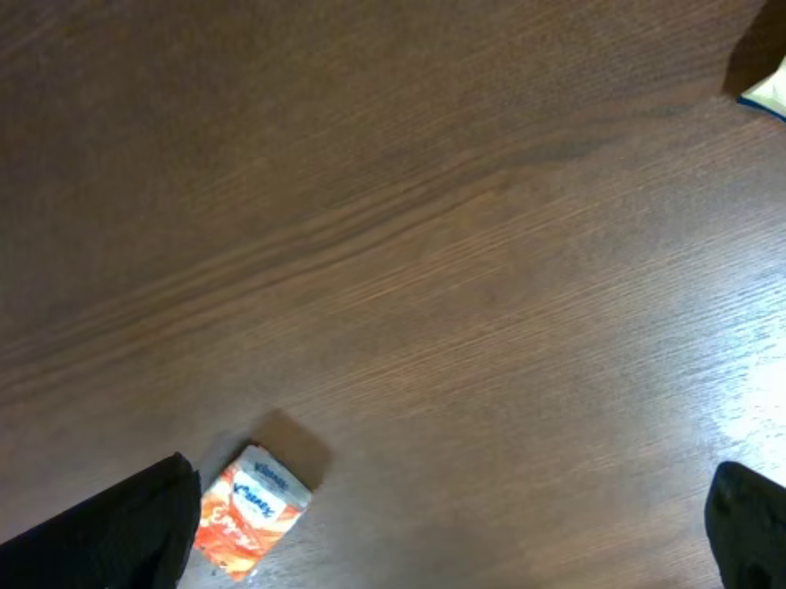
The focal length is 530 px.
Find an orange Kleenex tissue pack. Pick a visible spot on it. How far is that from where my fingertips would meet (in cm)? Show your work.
Where the fingertips would meet: pixel (449, 487), depth ≈ 9.5 cm
Orange Kleenex tissue pack: pixel (256, 498), depth ≈ 33.3 cm
Forward = object depth − fingertip depth = 33.3 − 9.5 = 23.8 cm
Right of the fingertips ≈ -12.2 cm
Down from the fingertips ≈ 9.5 cm
Total distance = √(forward² + right² + down²) = √(23.8² + (-12.2)² + 9.5²) = 28.4 cm
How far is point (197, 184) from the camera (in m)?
0.302
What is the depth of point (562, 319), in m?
0.307
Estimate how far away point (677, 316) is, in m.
0.302
